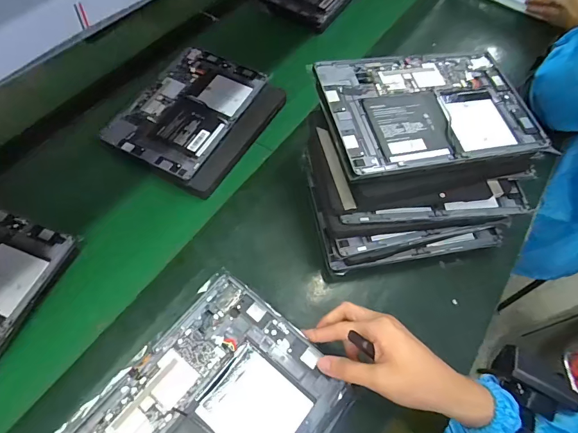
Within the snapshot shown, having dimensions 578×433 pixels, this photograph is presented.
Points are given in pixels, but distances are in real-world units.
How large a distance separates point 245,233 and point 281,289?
95 mm

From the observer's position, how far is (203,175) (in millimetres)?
546

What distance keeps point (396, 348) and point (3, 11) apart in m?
0.615

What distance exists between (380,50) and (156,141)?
0.491 metres

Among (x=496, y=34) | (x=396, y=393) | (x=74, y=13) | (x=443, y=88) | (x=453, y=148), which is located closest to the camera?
(x=396, y=393)

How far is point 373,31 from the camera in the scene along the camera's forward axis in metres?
0.792

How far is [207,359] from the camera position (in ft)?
1.185

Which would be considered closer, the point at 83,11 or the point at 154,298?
the point at 154,298

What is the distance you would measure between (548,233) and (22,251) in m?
0.981

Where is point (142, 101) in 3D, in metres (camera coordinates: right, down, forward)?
(-0.242, -0.190, 0.613)

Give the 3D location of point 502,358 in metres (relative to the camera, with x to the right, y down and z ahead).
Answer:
(0.209, 0.139, 0.358)

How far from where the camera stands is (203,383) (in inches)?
13.84

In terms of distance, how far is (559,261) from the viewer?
2.862 feet

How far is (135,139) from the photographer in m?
0.569

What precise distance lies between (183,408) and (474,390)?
0.871 feet

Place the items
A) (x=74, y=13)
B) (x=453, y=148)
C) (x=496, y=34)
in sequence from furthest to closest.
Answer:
(x=496, y=34) → (x=74, y=13) → (x=453, y=148)

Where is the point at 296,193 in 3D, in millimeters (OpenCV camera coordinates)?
(12, -34, 540)

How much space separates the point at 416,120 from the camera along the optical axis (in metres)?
0.434

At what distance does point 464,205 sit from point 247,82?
416 millimetres

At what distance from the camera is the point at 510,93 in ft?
1.592

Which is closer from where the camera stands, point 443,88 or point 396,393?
point 396,393

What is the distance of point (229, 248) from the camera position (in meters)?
0.520

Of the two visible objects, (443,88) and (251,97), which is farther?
(251,97)
